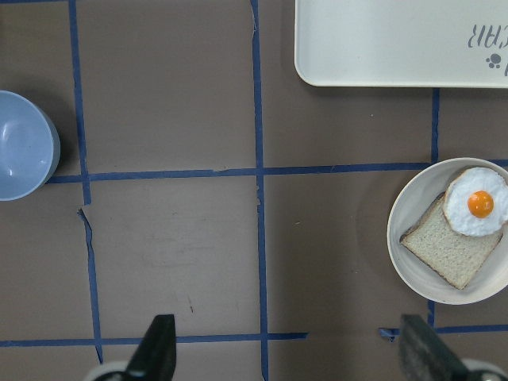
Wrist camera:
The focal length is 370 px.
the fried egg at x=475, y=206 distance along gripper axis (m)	0.320
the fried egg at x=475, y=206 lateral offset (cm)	27.4 right
